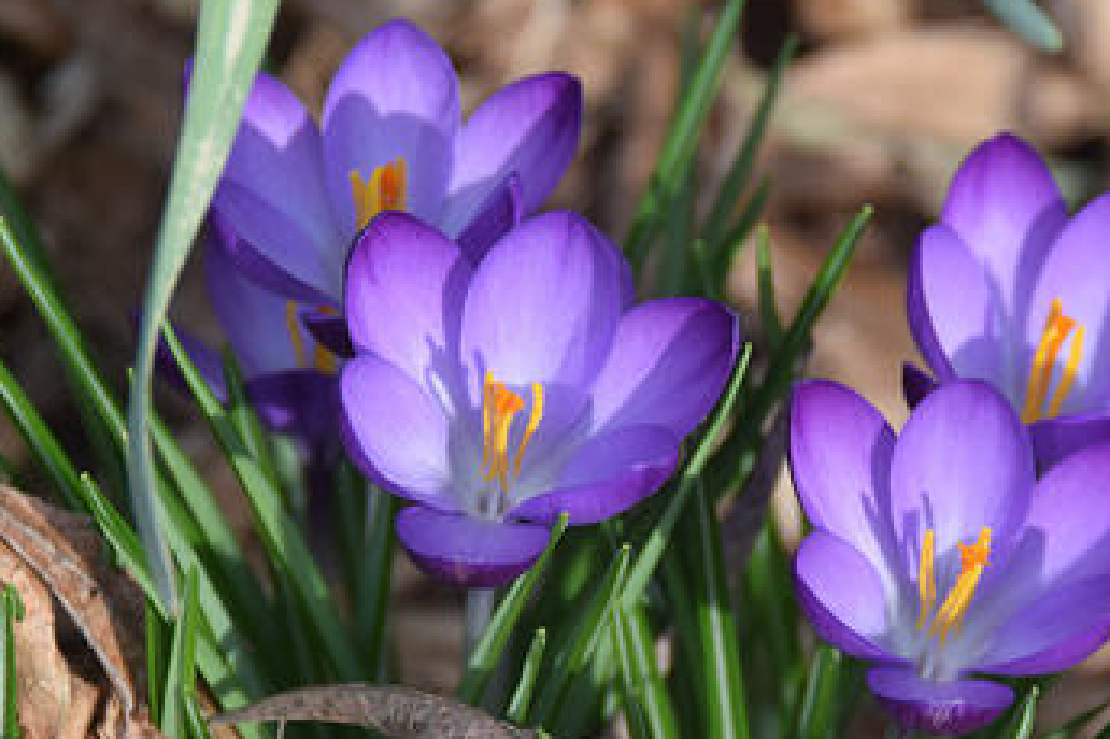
[request] What depth would a depth sensor at the camera report for pixel <582, 411>?
[reply] 0.365m.
[request] What's the camera's distance to the crocus flower cluster seen at <1011, 446>?
[reply] 0.354m.
[request] I want to know how far the purple crocus flower seen at <517, 385> is from pixel <582, 411>.
[reply] 0.009m.
[request] How far away does the purple petal seen at <1105, 292> sit from the point where this was shot?
[reply] 0.383m.
[request] Between pixel <214, 85> and pixel <450, 204>, which is nearer the lens?
[reply] Pixel <214, 85>.
